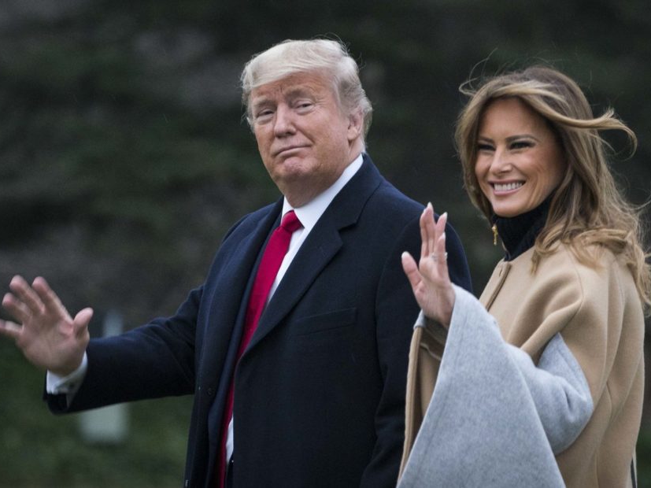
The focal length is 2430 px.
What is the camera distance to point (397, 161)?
22.3 metres

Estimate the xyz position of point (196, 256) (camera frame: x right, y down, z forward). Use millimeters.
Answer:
(-1177, 111, 22162)

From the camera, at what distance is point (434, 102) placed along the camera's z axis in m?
23.4

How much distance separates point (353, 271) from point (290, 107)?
0.63 meters

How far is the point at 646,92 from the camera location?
71.4 ft

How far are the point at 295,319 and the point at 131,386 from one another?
121 centimetres

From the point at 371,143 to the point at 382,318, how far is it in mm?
16020

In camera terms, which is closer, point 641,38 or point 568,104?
point 568,104

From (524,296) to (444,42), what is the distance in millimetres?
17037

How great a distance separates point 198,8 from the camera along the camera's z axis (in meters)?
22.3

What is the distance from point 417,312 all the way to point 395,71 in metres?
16.6

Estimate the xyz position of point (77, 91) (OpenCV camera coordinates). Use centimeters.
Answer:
(-224, -138, 2195)

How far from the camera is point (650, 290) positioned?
21.6 feet

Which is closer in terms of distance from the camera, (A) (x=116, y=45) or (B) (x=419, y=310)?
(B) (x=419, y=310)

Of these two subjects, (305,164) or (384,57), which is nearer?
(305,164)

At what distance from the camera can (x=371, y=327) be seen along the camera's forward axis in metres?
6.36

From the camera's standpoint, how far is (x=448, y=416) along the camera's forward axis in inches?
220

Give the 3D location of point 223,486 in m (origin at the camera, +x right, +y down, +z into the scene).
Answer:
(-0.28, 0.68, 6.78)

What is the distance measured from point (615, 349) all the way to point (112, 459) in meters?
15.8

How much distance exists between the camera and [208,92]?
1004 inches

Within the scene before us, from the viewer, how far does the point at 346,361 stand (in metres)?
6.34
